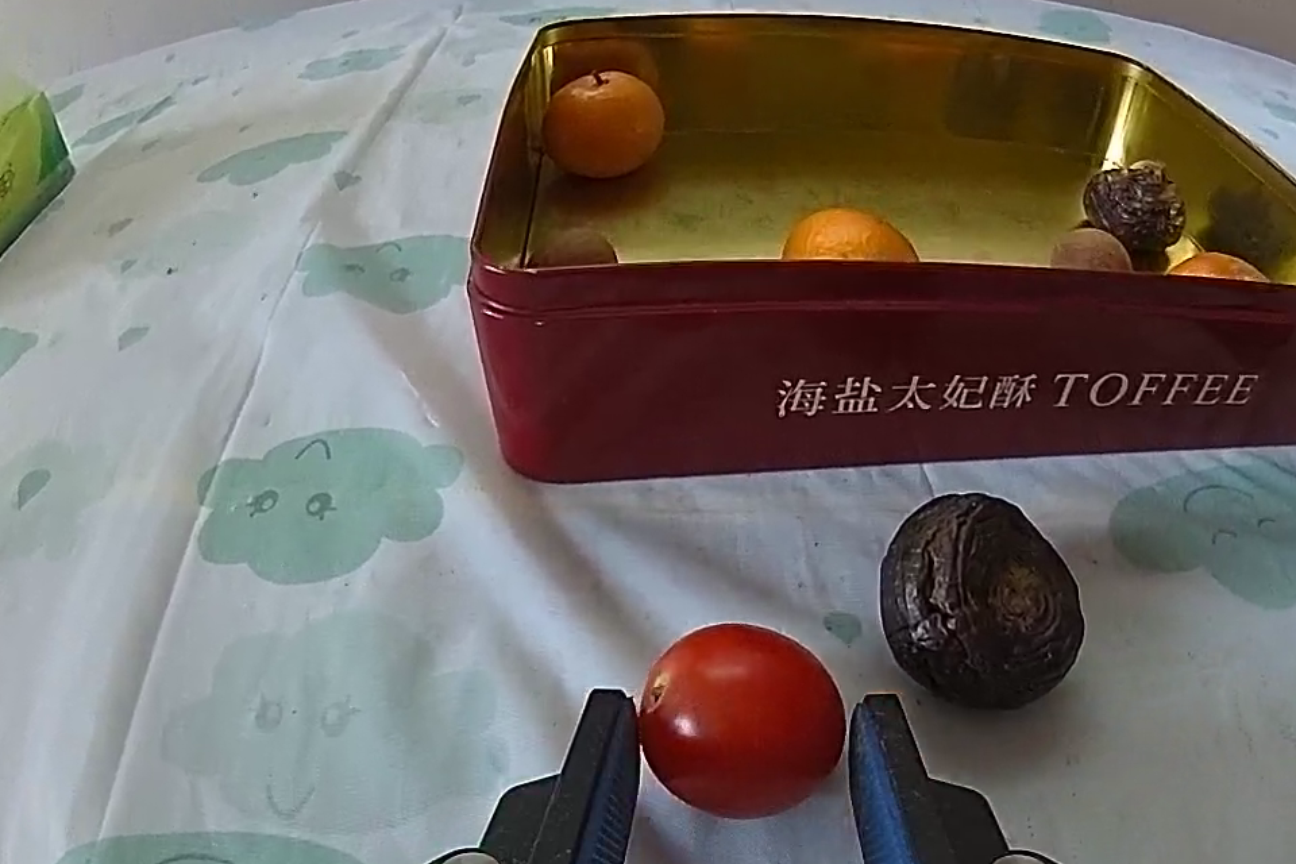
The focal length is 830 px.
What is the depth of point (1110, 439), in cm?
18.4
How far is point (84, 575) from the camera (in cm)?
14.7
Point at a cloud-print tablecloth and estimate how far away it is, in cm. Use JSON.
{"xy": [61, 532], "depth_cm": 15.4}
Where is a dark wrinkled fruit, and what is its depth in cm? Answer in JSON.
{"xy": [982, 602], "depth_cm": 12.8}
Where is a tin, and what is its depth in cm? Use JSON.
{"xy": [925, 397], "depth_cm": 16.8}
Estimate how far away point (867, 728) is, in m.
0.109
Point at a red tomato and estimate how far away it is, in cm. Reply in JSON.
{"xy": [743, 717], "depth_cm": 10.5}
